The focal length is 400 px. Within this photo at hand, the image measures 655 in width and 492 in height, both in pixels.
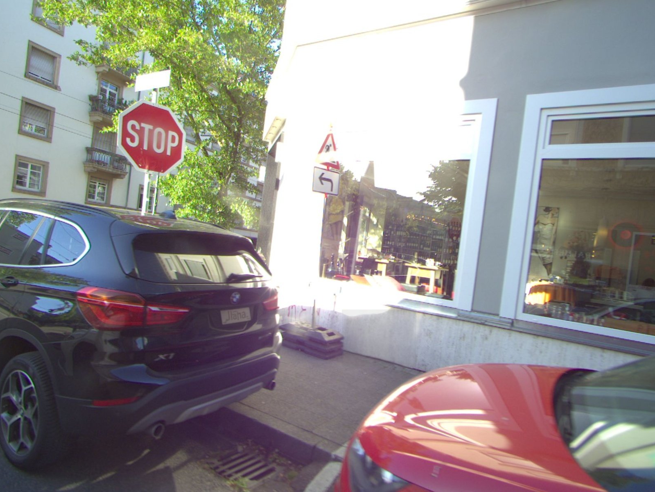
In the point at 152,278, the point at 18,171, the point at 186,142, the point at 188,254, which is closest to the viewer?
the point at 152,278

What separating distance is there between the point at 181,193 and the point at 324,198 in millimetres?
7480

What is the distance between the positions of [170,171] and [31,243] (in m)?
2.92

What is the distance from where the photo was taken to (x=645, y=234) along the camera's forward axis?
8.12m

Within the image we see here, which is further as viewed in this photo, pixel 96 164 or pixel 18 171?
pixel 96 164

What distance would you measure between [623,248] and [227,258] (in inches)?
341

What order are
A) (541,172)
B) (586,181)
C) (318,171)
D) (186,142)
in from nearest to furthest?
(541,172), (318,171), (186,142), (586,181)

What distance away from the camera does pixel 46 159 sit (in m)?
24.9

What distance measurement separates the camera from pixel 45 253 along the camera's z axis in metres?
2.67

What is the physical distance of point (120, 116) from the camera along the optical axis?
5087 mm

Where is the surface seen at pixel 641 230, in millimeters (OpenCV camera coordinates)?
(6390, -301, 8159)

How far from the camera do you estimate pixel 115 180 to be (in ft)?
95.2

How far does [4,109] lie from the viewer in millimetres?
22749

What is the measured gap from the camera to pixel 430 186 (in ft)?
32.9

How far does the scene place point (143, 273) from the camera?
7.90 feet

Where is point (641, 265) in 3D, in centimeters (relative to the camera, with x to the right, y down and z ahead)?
(638, 38, 814)

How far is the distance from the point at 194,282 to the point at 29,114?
1108 inches

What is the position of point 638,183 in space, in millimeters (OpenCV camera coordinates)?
(5551, -1077, 7199)

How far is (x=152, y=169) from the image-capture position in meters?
5.41

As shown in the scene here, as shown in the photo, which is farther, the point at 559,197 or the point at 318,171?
the point at 559,197

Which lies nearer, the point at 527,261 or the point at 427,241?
the point at 527,261

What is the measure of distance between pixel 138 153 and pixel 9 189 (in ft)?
77.9

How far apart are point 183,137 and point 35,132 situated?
81.3 feet
